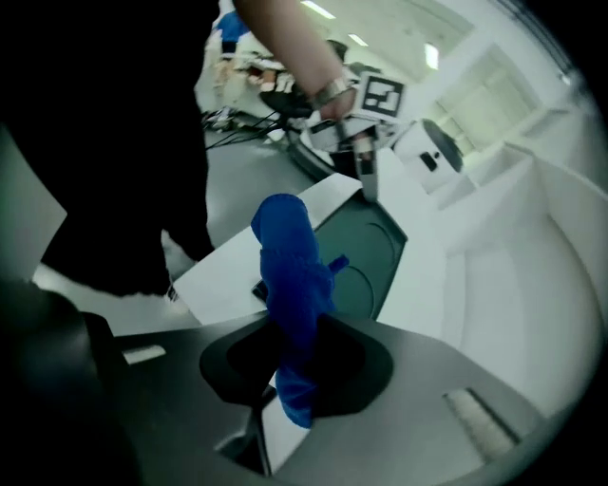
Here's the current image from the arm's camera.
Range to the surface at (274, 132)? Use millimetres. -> 1492 mm
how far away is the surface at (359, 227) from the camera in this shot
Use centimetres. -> 21.8 cm
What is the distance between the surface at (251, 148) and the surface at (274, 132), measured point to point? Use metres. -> 0.427 m
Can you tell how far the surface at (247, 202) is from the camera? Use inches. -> 42.7 in
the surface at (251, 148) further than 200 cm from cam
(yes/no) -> No
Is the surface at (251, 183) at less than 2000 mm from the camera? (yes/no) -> Yes
